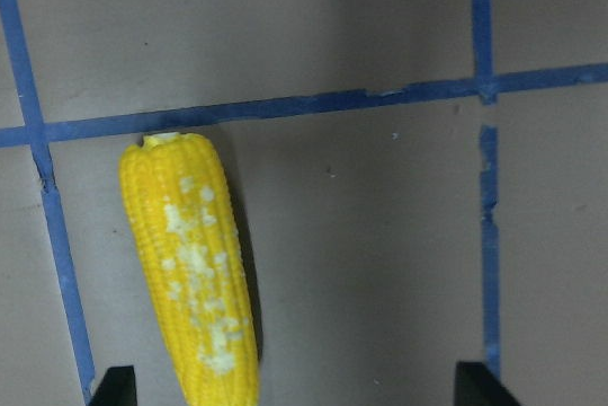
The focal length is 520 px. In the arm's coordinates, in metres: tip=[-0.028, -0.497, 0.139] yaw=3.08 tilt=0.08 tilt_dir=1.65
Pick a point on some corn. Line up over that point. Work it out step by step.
Corn: at (176, 199)
Going straight down, the gripper lands at: (271, 246)
Error right in the picture ~ -0.044 m
Error up in the picture ~ 0.038 m
Picture right, in the arm's axes = (cos(yaw), sin(yaw)) = (cos(3.08), sin(3.08)) = (-0.998, 0.062)
Picture up, in the arm's axes = (-sin(yaw), cos(yaw)) = (-0.062, -0.998)
Move = error right * picture right + error up * picture up = -0.044 * (-0.998, 0.062) + 0.038 * (-0.062, -0.998) = (0.042, -0.041) m
Goal = tip + move = (-0.028, -0.497) + (0.042, -0.041) = (0.014, -0.538) m
Length of the move = sqrt(0.042**2 + (-0.041)**2) = 0.059 m
Lined up before moving (within 0.02 m)? 0.059 >= 0.02, so no
